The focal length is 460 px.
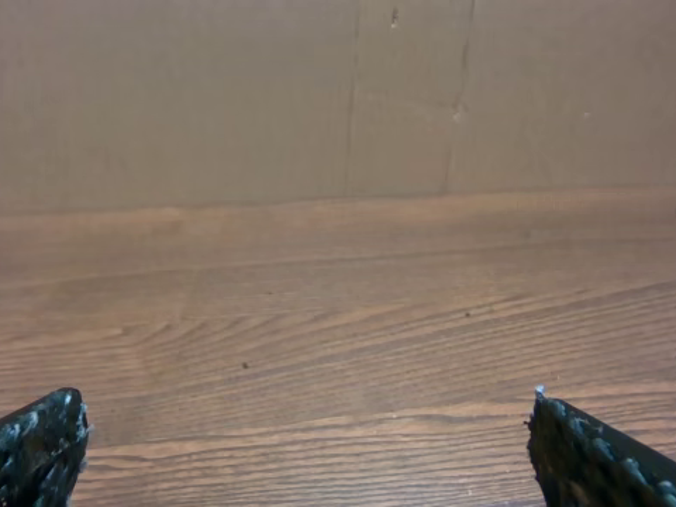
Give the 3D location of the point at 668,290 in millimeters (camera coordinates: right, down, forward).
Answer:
(328, 37, 467)

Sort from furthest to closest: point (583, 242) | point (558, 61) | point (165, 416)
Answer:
1. point (558, 61)
2. point (583, 242)
3. point (165, 416)

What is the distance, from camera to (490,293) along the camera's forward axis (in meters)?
0.448

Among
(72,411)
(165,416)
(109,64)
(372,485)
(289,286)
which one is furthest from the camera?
(109,64)

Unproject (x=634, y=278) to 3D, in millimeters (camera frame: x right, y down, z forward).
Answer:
(306, 25, 486)

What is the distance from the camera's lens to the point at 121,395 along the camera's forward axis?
31.5 cm

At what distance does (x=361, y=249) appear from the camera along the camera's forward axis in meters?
0.513

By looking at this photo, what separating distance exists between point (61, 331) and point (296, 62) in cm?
39.2

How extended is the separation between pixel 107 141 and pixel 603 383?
0.570 m

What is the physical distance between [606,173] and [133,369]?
0.713 meters

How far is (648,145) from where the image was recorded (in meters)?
0.708

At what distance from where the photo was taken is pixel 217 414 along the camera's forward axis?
305 mm

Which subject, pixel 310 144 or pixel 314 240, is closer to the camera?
pixel 314 240

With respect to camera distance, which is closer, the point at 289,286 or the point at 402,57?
the point at 289,286

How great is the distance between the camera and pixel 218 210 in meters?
0.589

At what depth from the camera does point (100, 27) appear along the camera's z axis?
490 millimetres

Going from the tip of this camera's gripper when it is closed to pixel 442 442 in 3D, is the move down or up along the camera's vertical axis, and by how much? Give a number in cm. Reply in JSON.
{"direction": "down", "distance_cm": 8.8}

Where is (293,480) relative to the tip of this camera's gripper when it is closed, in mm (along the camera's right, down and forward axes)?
(-21, 100, 172)

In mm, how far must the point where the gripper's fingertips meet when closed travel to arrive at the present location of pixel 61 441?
48

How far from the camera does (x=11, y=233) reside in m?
0.516

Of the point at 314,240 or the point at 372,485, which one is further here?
the point at 314,240

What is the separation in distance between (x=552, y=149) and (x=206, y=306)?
0.546 metres

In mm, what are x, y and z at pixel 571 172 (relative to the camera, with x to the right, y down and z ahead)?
(350, -122, 704)

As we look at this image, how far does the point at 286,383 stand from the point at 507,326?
20.1 cm

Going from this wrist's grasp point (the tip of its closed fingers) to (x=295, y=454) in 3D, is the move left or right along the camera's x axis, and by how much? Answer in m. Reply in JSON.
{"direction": "left", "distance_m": 0.021}

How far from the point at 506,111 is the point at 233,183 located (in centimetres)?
38.5

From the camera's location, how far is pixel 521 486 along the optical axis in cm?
27.3
